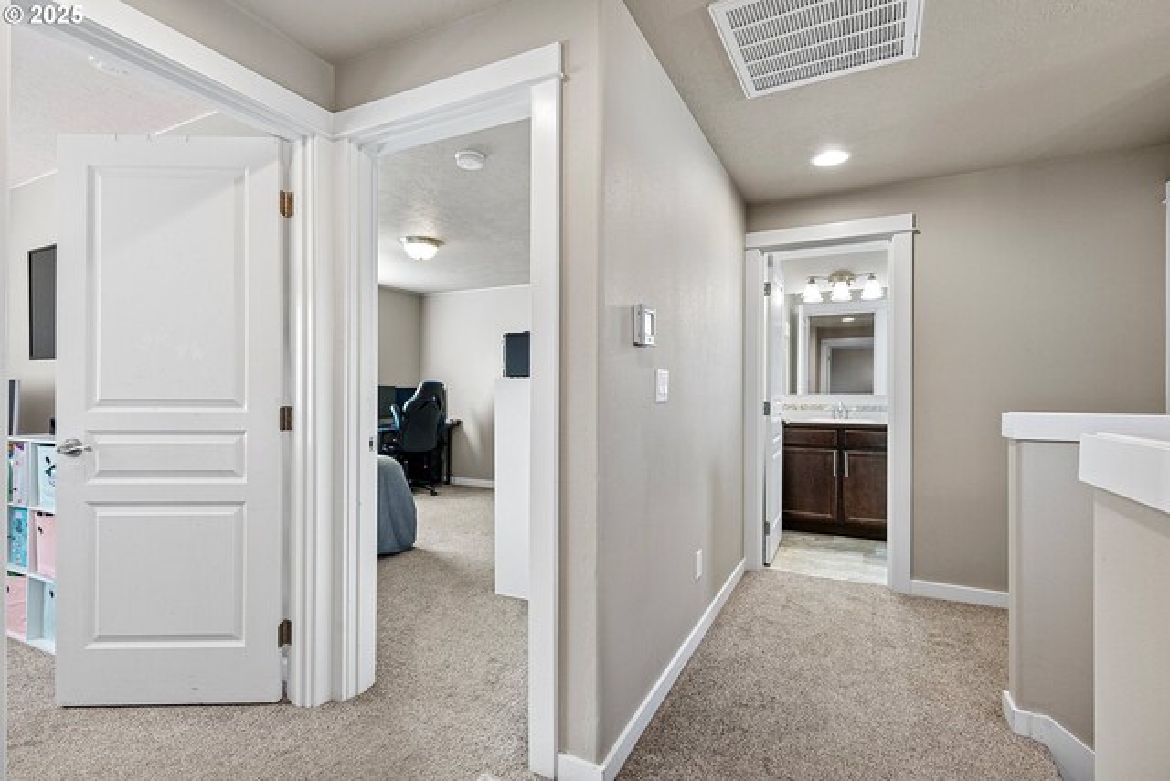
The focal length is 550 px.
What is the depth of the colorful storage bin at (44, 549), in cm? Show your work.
Opposite edges: (45, 512), (44, 576)
True span ~ 27.7 cm
Span in pixels = sqrt((45 - 44)**2 + (576 - 512)**2) = 64 px
Depth = focal length * true span / span in pixels = 550 * 27.7 / 64 = 238.0 cm
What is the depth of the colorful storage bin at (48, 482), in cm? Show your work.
Opposite edges: (47, 443), (46, 511)
True span ~ 29.2 cm
Span in pixels = sqrt((47 - 46)**2 + (511 - 443)**2) = 68 px
Depth = focal length * true span / span in pixels = 550 * 29.2 / 68 = 236.2 cm
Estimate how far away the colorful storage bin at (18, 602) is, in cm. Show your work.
Opposite edges: (16, 575), (16, 636)
True span ~ 27.5 cm
Span in pixels = 636 - 575 = 61 px
Depth = focal length * true span / span in pixels = 550 * 27.5 / 61 = 248.0 cm
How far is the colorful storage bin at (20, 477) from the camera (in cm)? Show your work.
Opposite edges: (20, 440), (20, 505)
True span ~ 28.6 cm
Span in pixels = 505 - 440 = 65 px
Depth = focal length * true span / span in pixels = 550 * 28.6 / 65 = 242.0 cm
